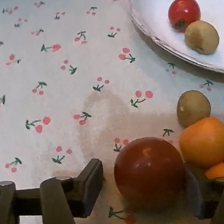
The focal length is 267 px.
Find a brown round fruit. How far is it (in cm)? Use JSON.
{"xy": [201, 35], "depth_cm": 20.9}
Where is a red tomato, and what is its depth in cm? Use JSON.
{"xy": [184, 11], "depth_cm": 22.2}
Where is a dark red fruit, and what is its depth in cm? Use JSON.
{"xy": [148, 172], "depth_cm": 13.3}
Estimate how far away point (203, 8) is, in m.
0.263
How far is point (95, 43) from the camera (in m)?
0.232
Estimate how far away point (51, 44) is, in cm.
22.8
